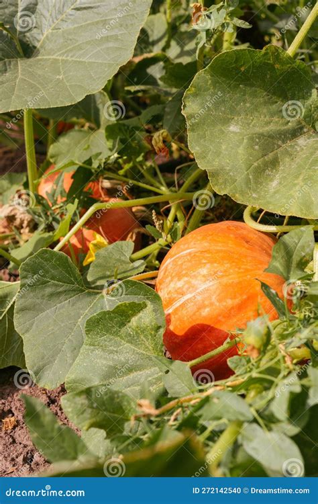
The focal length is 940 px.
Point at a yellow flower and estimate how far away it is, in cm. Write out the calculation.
Position in the image: (94, 248)
Edge pixels: (84, 265), (101, 236)
Span in pixels = √((101 - 84)² + (265 - 236)²) = 34 px
Actual span ≈ 6.2 cm
Depth = focal length · actual span / span in pixels = 940 · 6.2 / 34 = 171.4 cm
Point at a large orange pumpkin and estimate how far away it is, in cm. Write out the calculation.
Position in the image: (214, 289)
Edge pixels: (186, 359), (241, 222)
Span in pixels = √((241 - 186)² + (359 - 222)²) = 148 px
Actual span ≈ 23.4 cm
Depth = focal length · actual span / span in pixels = 940 · 23.4 / 148 = 148.6 cm
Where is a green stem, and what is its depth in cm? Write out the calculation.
Position in the image: (121, 205)
Edge pixels: (56, 246), (192, 193)
Span in pixels = √((192 - 56)² + (246 - 193)²) = 146 px
Actual span ≈ 25.9 cm
Depth = focal length · actual span / span in pixels = 940 · 25.9 / 146 = 166.8 cm
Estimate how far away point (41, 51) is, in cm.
169.4
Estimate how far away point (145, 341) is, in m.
1.340
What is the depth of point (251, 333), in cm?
114.0
